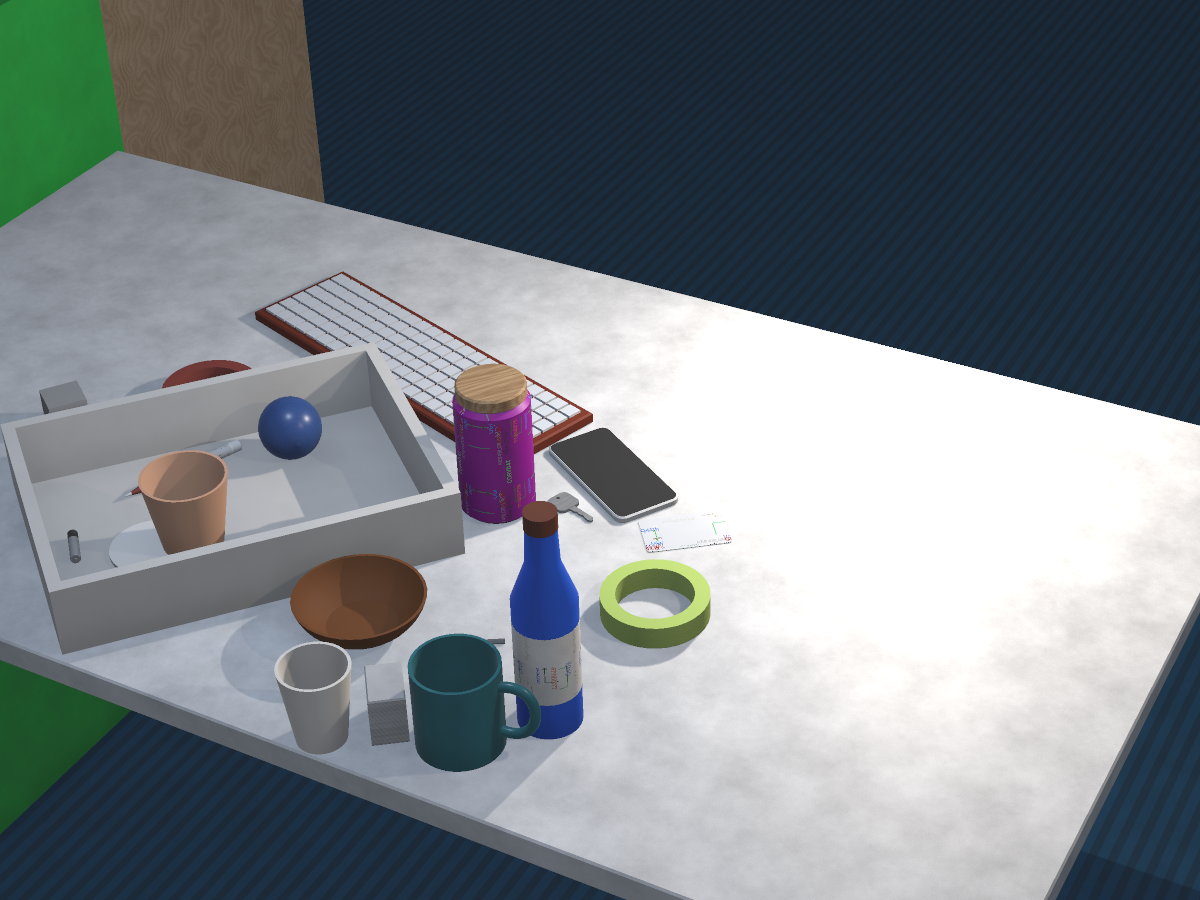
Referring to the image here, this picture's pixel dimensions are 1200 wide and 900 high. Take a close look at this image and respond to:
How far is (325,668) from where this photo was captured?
77.45 inches

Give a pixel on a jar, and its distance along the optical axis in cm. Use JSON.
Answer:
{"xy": [494, 443], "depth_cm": 216.8}

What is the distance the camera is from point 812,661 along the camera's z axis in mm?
2045

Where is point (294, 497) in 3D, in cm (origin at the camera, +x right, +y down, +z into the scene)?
(-31.5, 4.9, 227.3)

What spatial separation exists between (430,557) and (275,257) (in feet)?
2.141

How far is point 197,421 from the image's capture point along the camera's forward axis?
7.670ft

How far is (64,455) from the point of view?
2301mm

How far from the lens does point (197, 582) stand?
2093 mm

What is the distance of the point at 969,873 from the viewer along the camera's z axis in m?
1.821

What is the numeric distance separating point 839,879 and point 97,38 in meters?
1.590

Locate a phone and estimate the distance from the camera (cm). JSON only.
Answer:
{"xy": [613, 475], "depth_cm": 228.2}

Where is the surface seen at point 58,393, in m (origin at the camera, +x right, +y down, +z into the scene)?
(-0.583, -0.061, 2.375)

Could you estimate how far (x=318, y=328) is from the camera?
2517mm

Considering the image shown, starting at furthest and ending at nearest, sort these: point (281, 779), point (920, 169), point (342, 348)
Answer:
point (920, 169) → point (281, 779) → point (342, 348)

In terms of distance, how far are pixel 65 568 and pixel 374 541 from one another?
0.314 m

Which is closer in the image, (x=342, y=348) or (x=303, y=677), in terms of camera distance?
(x=303, y=677)

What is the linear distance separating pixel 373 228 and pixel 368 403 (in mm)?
405

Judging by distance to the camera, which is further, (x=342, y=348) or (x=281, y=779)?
(x=281, y=779)

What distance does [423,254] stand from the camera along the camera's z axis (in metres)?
2.684
